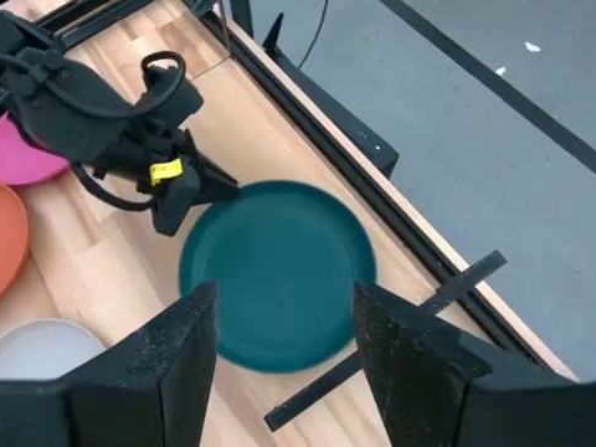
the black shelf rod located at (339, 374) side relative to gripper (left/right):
Right.
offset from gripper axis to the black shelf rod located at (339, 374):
Right 48 mm, down 133 mm.
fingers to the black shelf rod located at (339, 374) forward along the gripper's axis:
123 mm.
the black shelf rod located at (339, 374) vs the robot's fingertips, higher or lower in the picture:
Lower.
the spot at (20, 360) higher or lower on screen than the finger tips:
Lower.
